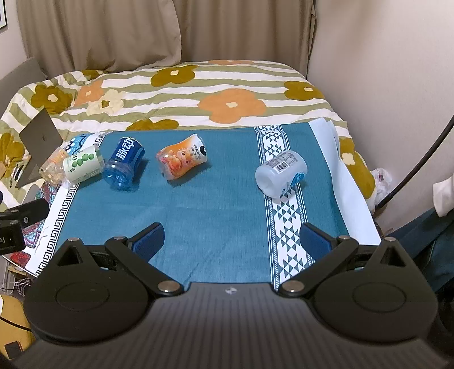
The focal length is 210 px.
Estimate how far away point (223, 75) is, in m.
1.060
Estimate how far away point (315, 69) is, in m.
1.203
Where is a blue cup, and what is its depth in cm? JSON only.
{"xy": [123, 162], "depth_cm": 34.6}
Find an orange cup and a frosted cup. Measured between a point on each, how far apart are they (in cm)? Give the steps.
Orange cup: at (182, 159), depth ≈ 36.1 cm
Frosted cup: at (280, 173), depth ≈ 32.7 cm
Gap in the image plane ≈ 16.3 cm
Depth gap = 36.1 - 32.7 = 3.4 cm
Total distance = √(gap in the image plane² + depth gap²) = √(16.3² + 3.4²) = 16.7 cm
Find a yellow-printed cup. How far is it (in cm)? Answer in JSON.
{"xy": [53, 171], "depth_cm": 35.0}
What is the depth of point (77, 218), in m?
0.328
